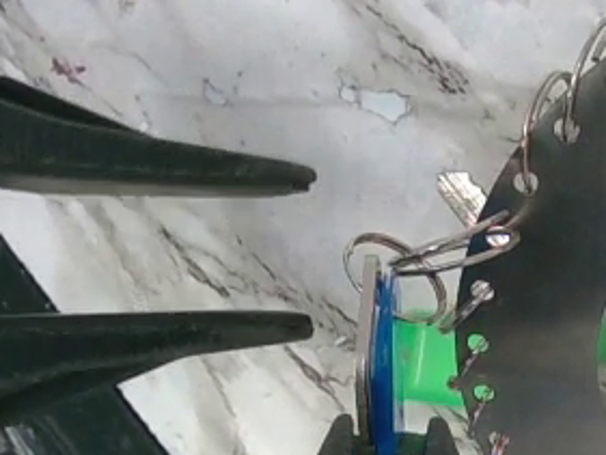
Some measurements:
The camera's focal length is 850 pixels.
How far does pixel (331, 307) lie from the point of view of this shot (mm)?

Approximately 235 millimeters.

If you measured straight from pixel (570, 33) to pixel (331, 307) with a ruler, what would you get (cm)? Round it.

Approximately 10 centimeters.

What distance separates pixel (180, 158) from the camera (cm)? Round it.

Approximately 14 centimeters.

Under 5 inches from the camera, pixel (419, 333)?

No.

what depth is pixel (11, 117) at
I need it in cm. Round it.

Approximately 14 centimeters.

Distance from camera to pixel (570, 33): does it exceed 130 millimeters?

Yes.

